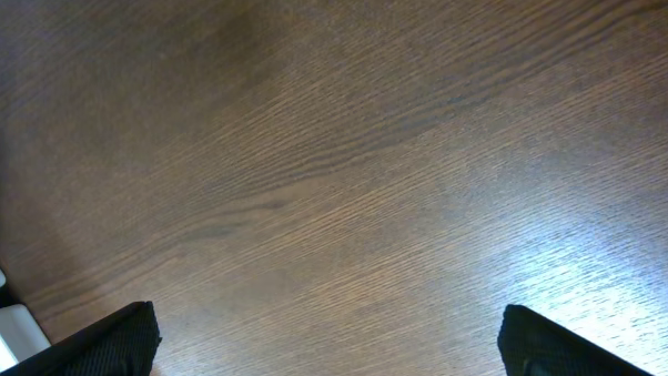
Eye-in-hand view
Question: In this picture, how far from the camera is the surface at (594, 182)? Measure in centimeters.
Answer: 23.8 centimetres

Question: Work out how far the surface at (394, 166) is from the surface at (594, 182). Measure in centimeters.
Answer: 13.0 centimetres

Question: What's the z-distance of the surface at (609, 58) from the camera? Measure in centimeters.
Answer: 22.4 centimetres

